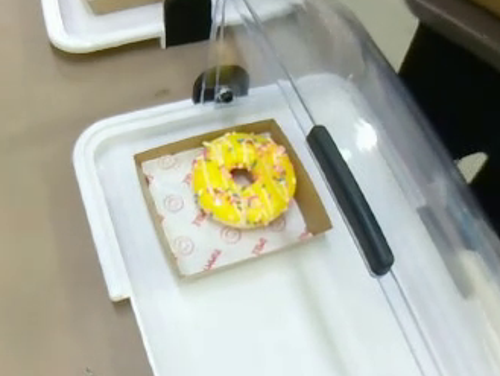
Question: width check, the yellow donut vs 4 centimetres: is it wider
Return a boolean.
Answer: True

